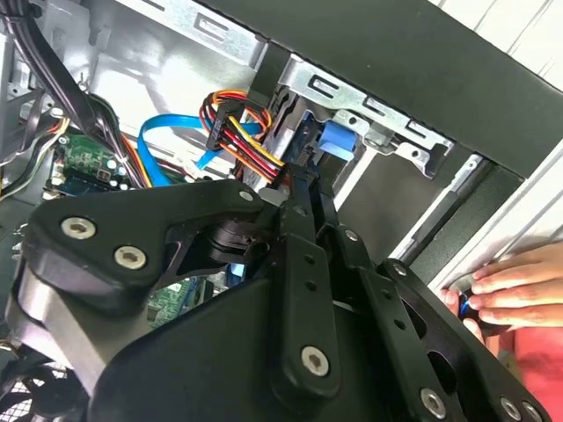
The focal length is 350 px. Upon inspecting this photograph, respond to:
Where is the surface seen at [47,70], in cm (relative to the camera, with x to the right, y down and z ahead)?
(-11.2, -6.7, 16.6)

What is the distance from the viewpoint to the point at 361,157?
0.554 feet

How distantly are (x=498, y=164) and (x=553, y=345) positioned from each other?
1.959 ft

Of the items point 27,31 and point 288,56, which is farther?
point 27,31

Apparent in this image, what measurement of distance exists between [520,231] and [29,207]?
0.53 m

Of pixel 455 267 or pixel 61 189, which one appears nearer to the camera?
pixel 61 189

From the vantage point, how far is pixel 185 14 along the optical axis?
0.399 feet

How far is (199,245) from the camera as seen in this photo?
10.9cm

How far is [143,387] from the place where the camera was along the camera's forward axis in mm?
53

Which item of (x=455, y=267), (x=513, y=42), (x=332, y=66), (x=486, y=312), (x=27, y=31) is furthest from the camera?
(x=455, y=267)

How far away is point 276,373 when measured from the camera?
6.1 cm

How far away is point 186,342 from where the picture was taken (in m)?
0.06

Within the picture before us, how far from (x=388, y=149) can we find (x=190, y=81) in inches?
7.79

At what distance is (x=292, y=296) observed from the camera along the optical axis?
75 millimetres

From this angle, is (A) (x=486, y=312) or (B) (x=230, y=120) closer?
(B) (x=230, y=120)

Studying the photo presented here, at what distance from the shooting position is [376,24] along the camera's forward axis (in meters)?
0.12

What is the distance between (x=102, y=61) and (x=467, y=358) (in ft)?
1.03

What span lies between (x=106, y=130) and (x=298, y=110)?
0.14 metres

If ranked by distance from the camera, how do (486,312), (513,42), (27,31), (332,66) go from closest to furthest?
(332,66) → (27,31) → (513,42) → (486,312)

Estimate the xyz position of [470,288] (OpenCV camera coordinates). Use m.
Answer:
(0.230, 0.096, 0.419)

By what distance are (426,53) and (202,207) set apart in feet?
0.33

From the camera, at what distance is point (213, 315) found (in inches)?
2.80

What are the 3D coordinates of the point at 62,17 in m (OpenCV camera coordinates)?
(-0.134, -0.119, 0.213)
